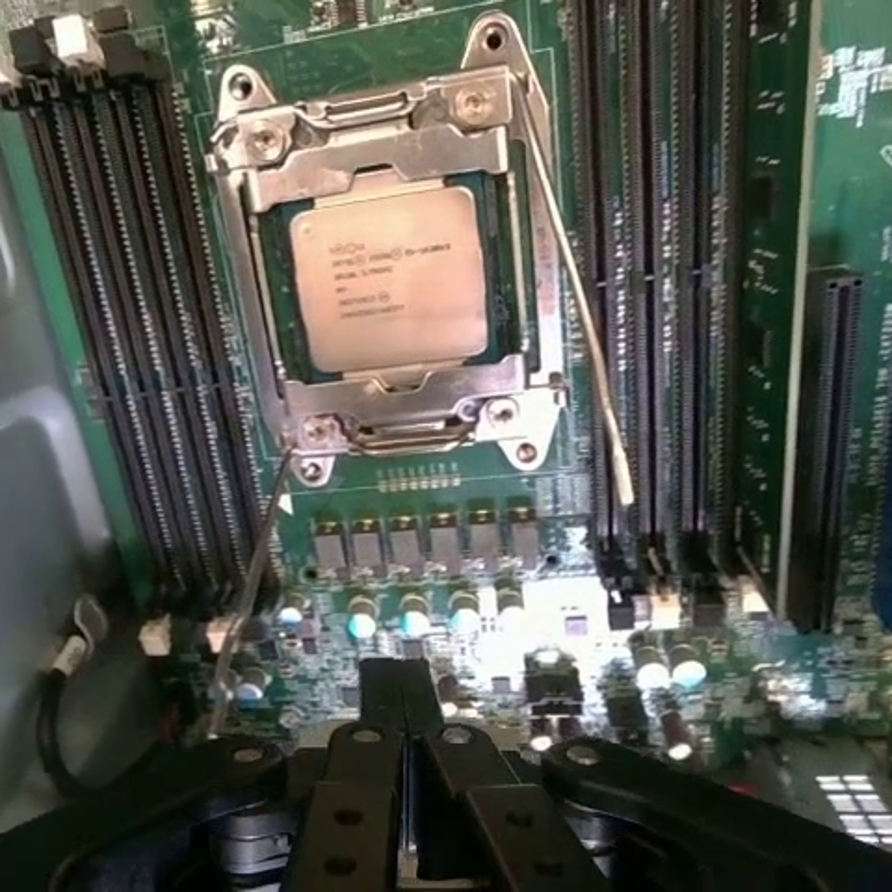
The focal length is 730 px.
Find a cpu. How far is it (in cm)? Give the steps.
Pixel: (389, 279)
Edge pixels: (297, 297), (484, 266)
Apparent span = sqrt((484 - 297)^2 + (297 - 266)^2) = 190 px
Actual span: about 4.4 cm
Depth = focal length * actual span / apparent span = 730 * 4.4 / 190 = 16.9 cm
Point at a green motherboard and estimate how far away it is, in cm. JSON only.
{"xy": [491, 616], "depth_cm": 20.5}
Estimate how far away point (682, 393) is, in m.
0.173
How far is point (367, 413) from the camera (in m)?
0.183
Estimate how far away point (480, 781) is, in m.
0.094
